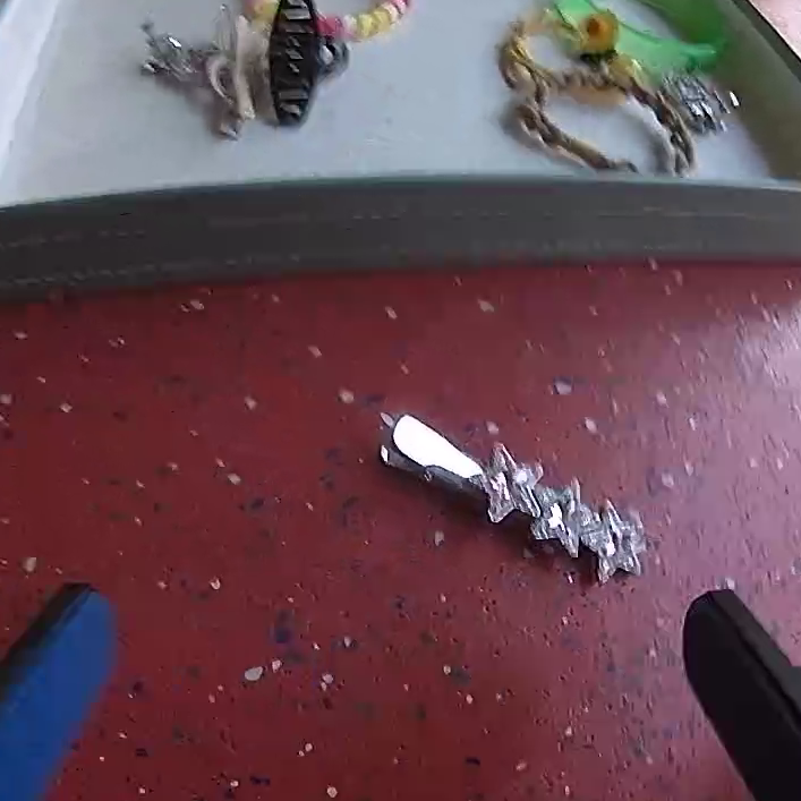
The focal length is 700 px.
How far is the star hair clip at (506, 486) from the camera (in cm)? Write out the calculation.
Actual size ≈ 6.9 cm
Endpoints: (383, 419), (642, 560)
Size in pixels = √((642 - 383)² + (560 - 419)²) = 295 px
Distance from the camera = focal length · actual size / size in pixels = 700 · 6.9 / 295 = 16.4 cm
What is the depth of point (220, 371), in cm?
16.3
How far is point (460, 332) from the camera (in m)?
0.176
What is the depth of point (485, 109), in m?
0.216
